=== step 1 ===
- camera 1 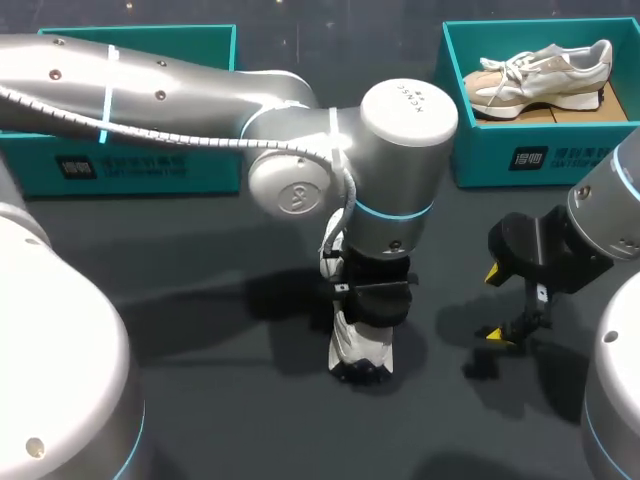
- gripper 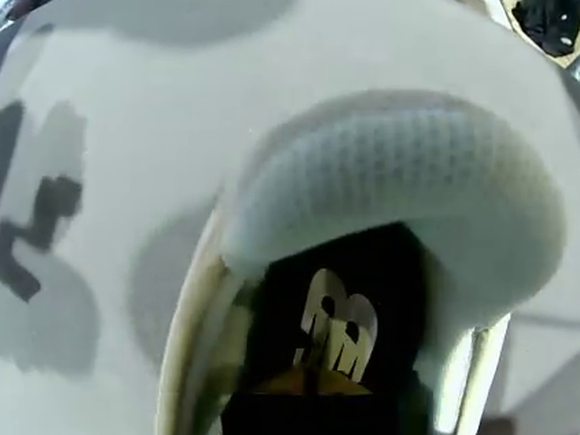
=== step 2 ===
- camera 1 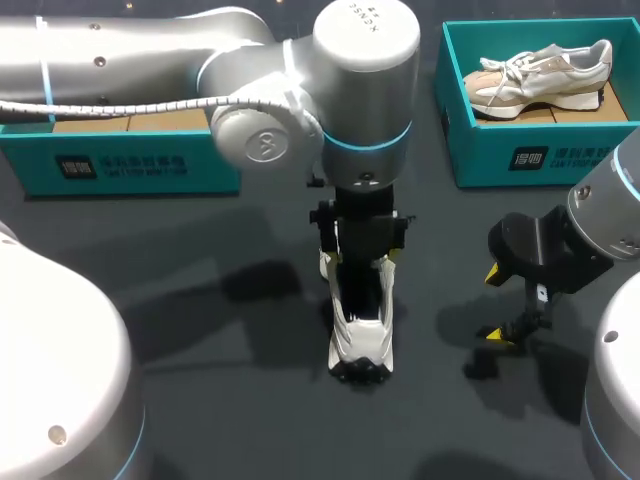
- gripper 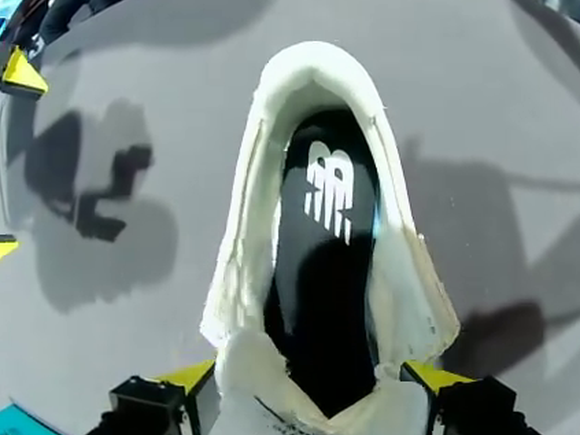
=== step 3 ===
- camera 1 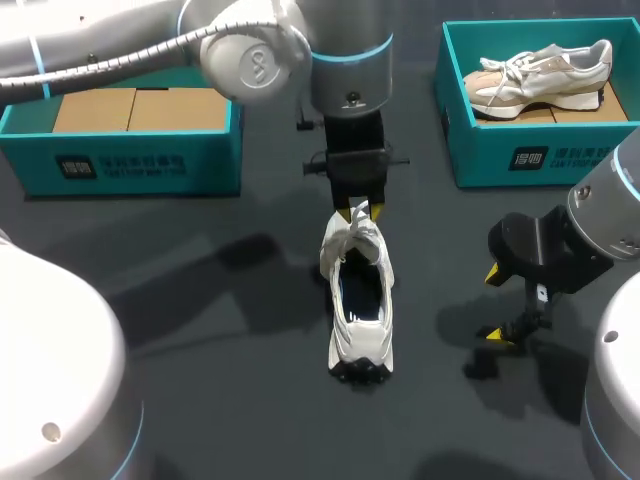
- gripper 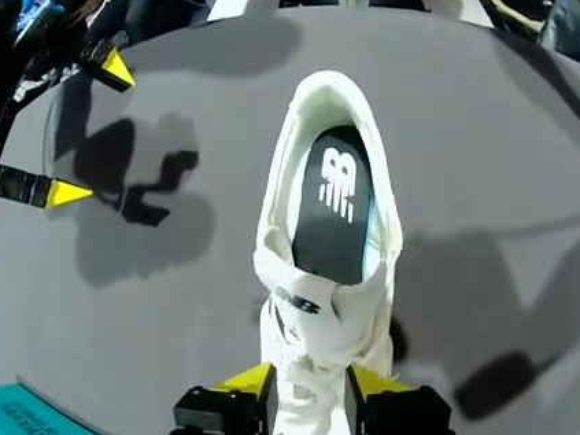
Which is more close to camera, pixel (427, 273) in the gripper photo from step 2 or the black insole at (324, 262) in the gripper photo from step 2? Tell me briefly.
Should be pixel (427, 273) in the gripper photo from step 2.

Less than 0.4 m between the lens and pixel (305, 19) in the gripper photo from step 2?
Yes.

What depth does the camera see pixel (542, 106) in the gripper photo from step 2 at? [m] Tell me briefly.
Close to 0.191 m.

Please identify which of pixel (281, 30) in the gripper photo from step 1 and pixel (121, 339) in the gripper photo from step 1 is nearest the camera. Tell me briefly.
Pixel (121, 339) in the gripper photo from step 1 is in front.

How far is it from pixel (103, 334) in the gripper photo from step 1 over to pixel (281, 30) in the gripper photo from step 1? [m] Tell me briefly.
Around 0.216 m.

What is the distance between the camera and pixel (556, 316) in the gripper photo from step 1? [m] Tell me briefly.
That's 0.134 m.

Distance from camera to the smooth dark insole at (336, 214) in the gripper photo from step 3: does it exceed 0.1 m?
Yes.

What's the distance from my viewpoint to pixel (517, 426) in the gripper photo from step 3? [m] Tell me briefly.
The depth is 0.173 m.

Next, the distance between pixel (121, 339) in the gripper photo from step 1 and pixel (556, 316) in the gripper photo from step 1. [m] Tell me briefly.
My estimate is 0.286 m.

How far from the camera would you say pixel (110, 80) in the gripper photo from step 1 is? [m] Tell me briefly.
That's 0.161 m.

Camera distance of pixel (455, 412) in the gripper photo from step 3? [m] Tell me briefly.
Estimated at 0.196 m.

